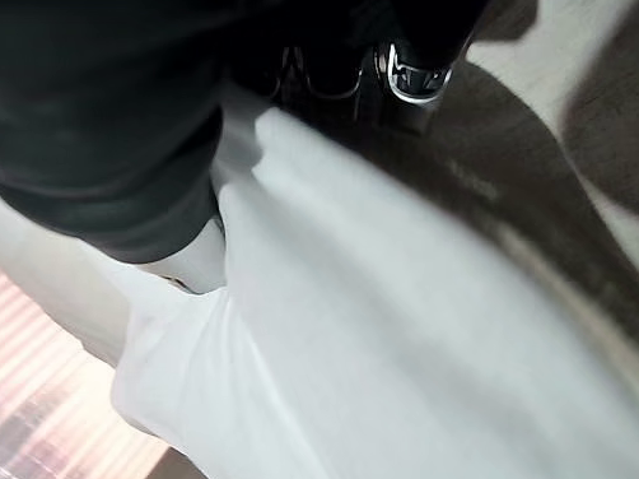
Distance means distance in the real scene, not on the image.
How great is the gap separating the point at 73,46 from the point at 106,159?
0.074ft

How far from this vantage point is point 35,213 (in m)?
0.086

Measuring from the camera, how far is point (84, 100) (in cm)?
7.0

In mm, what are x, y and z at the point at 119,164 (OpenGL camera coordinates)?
(-42, 16, -82)

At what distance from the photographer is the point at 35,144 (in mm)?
74

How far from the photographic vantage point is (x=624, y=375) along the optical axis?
9.5 cm

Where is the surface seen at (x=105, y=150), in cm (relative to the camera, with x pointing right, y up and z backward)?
(-4.3, 1.8, -7.9)

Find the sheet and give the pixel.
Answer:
(418,363)

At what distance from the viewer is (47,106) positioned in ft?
0.225

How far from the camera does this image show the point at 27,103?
6.7 cm

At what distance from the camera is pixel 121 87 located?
7.4 centimetres

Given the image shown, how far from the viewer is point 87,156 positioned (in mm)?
78
